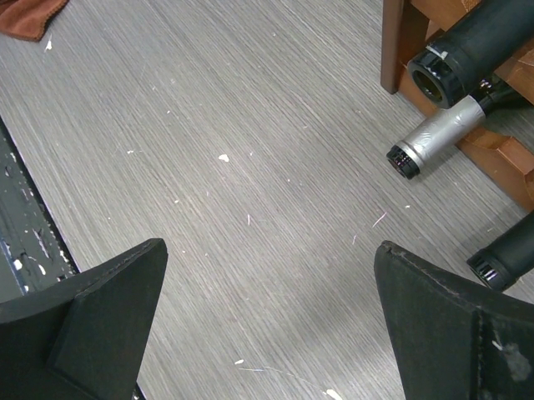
Which way, left or right, should you tell someone standing in front of the camera and facing it to turn so the black cap at column 402, row 162 is straight ahead?
left

Suppose the wine bottle at column 444, row 128 were carried across to the other side of the gripper. Would the gripper then be to the right of it, as the camera sees it?
yes

